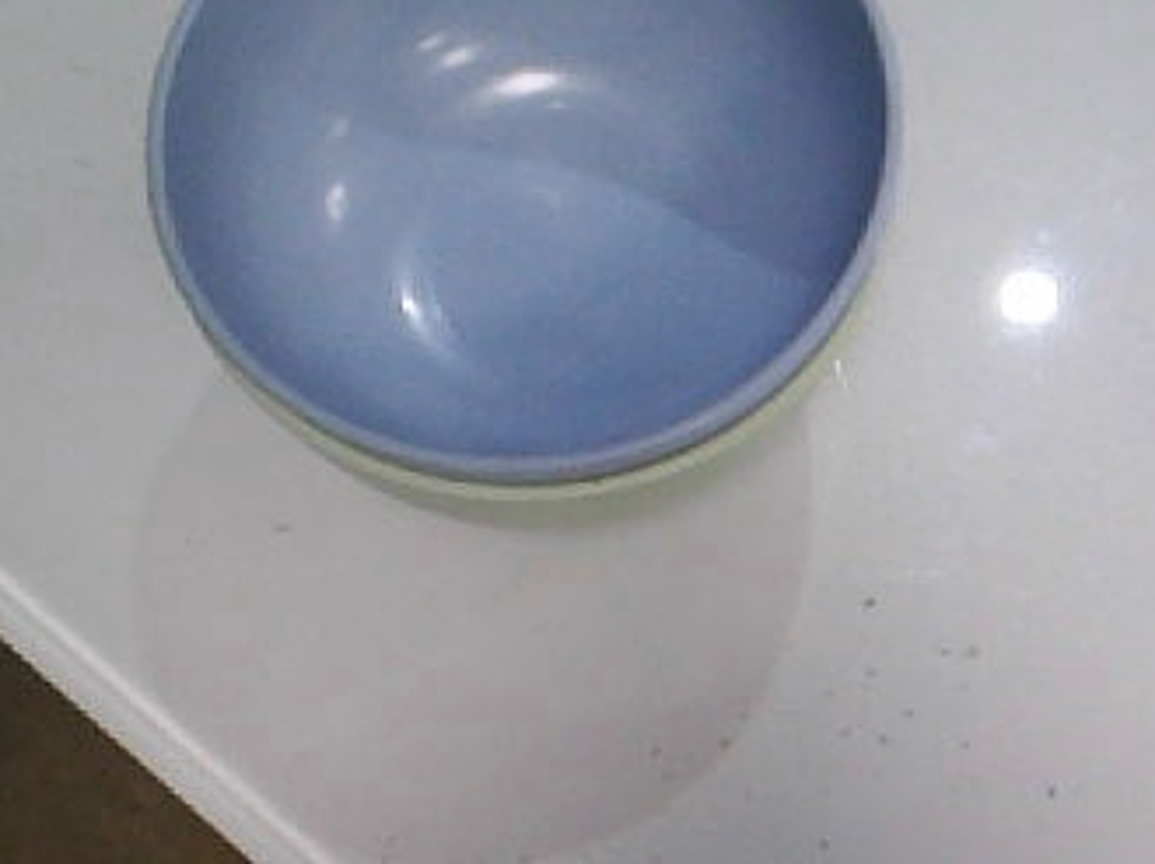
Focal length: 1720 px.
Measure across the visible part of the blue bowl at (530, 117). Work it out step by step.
Real span ≈ 13.2 cm
Opposite edges: (152, 159), (890, 159)
Span in pixels = 890 − 152 = 738 px
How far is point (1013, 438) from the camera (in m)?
0.370
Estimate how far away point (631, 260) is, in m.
0.363
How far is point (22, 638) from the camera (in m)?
0.351
